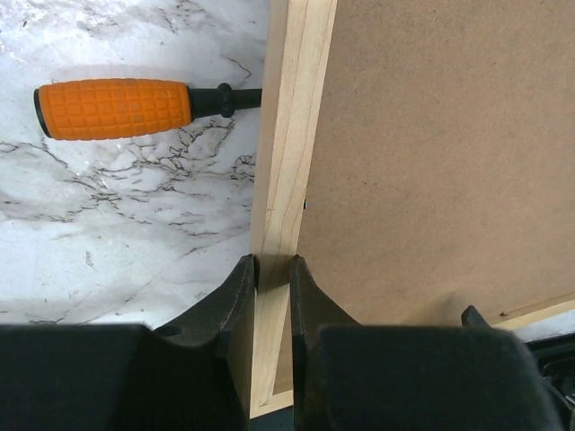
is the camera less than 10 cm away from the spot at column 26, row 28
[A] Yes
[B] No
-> B
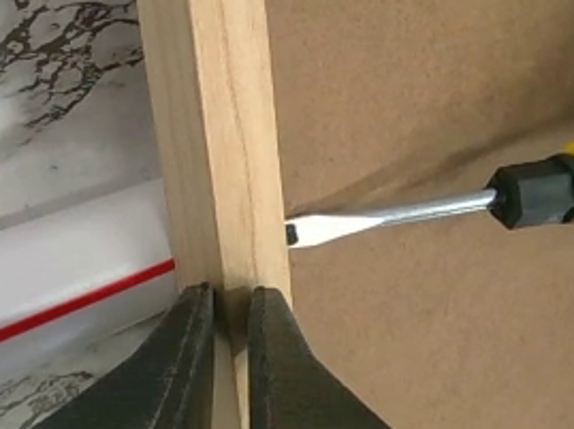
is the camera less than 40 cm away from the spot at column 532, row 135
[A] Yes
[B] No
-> A
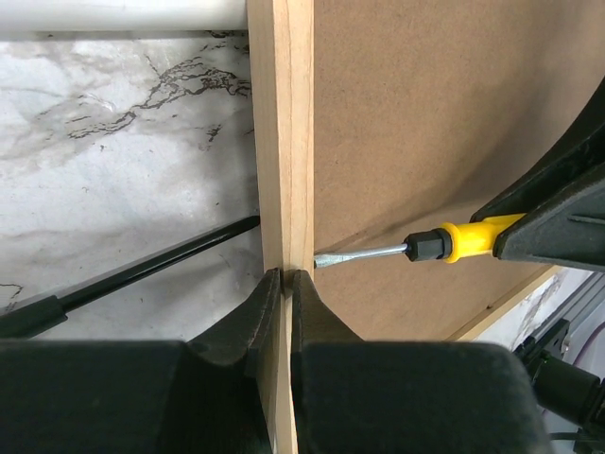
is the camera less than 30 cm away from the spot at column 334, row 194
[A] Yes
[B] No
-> A
